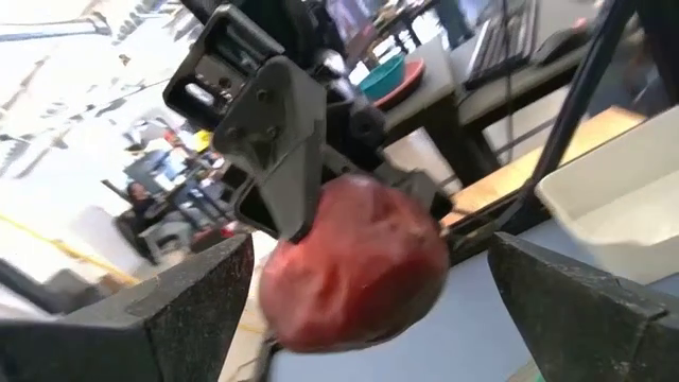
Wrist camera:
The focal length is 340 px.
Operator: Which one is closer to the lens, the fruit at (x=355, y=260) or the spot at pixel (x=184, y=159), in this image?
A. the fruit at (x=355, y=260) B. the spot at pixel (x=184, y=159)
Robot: A
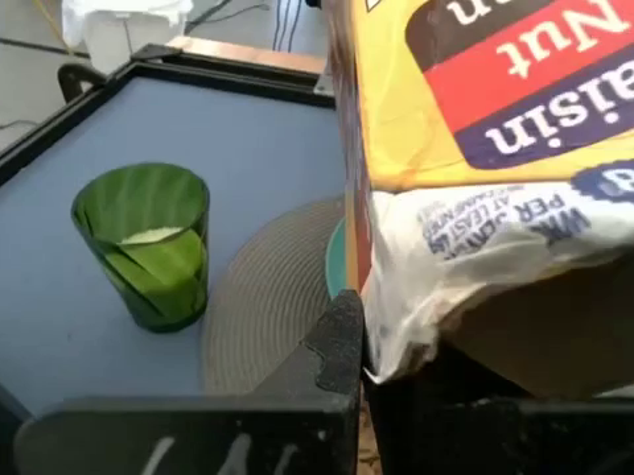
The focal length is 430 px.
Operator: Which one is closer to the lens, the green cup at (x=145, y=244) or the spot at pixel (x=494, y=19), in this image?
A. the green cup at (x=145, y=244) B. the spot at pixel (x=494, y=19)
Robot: B
